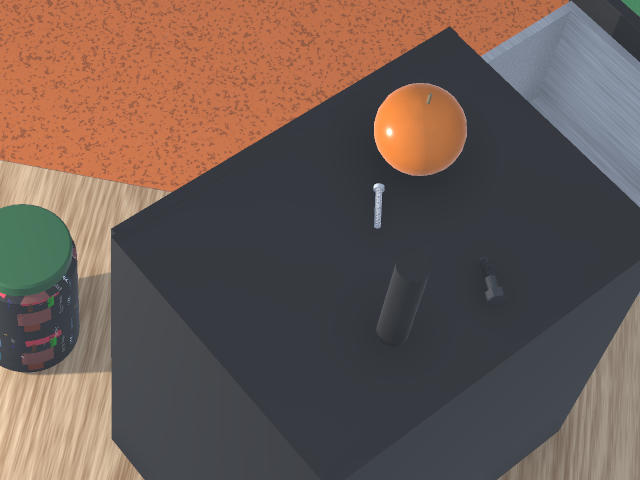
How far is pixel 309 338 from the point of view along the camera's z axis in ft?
3.261

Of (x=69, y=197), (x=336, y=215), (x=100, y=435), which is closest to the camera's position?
(x=336, y=215)

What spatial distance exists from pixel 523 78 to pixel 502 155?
19.8 centimetres

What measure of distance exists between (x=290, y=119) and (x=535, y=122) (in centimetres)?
134.8

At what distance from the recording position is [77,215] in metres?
1.409

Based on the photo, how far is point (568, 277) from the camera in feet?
3.427

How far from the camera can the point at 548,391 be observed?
118.1 cm

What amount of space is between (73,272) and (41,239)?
3.8 cm

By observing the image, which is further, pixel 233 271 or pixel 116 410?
pixel 116 410

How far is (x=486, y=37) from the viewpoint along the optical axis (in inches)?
101.91

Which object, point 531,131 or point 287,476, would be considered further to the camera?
point 531,131

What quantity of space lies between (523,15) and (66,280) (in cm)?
157.2

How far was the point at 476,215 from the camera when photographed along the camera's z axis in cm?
106.4

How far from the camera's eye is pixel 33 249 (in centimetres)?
121.4

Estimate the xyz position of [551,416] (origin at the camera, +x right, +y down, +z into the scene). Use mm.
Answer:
(197, 150, 1268)

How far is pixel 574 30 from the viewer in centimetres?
124.5

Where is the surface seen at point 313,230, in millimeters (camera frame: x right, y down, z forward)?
(-5, -7, 1041)
